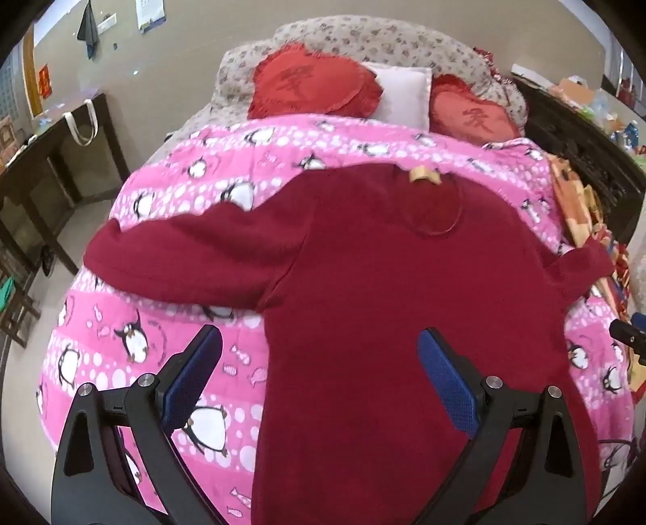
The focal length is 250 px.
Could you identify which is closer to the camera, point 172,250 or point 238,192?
point 172,250

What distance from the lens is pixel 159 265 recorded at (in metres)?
0.236

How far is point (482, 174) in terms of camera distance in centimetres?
31.9

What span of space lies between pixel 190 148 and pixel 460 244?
55.8 cm

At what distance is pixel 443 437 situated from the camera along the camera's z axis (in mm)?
151

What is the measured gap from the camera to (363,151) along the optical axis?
357 mm

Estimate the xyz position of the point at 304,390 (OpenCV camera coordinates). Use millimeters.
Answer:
(-12, 105, 188)

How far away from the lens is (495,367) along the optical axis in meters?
0.185

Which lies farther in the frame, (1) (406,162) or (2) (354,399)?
(1) (406,162)

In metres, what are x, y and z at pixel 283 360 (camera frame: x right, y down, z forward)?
(-0.031, 0.083, 0.202)

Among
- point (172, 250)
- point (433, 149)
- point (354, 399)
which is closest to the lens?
point (354, 399)

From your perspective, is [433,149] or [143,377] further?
[433,149]

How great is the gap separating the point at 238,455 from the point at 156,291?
0.582 ft

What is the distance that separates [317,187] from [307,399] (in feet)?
0.739

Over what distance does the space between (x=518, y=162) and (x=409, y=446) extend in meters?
0.620

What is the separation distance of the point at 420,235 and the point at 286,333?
183 mm

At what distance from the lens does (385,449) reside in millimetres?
154

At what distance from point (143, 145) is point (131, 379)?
1629 mm

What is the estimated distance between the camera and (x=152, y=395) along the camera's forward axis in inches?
2.33

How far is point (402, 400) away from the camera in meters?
0.180

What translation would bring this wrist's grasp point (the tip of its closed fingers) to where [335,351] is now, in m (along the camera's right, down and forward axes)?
(0.014, 0.042, 0.079)

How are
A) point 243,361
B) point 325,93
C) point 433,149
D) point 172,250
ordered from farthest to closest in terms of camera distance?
point 325,93 > point 433,149 > point 172,250 > point 243,361

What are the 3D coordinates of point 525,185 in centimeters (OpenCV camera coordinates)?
(37.4, -14.3, 32.0)

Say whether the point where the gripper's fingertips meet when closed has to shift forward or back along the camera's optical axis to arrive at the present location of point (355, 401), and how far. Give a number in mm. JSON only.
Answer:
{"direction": "forward", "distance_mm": 52}

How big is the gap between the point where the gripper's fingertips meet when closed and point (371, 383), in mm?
101

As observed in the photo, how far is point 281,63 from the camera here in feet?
1.991

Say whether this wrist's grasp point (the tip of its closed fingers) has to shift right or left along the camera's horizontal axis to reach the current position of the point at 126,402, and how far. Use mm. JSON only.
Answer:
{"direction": "left", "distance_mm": 61}
